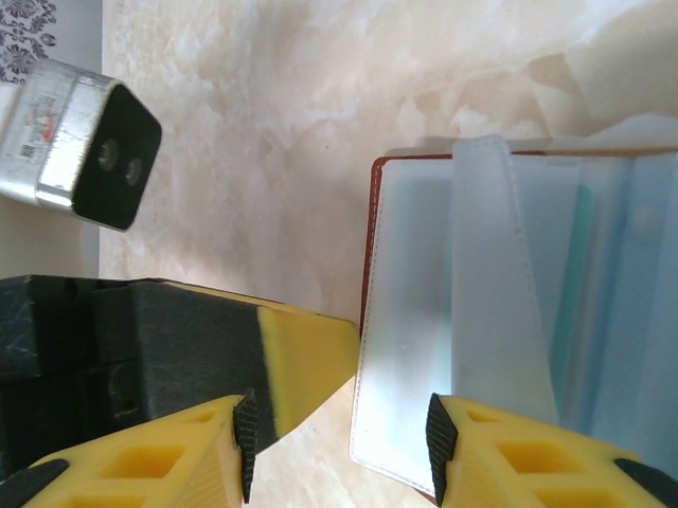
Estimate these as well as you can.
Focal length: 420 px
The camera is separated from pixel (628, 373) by 3.3 in.
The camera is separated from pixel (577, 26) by 3.8 in.
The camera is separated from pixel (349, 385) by 6.3 in.
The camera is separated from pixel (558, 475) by 2.3 in.
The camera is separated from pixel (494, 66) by 4.4 in.
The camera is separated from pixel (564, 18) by 3.9 in.
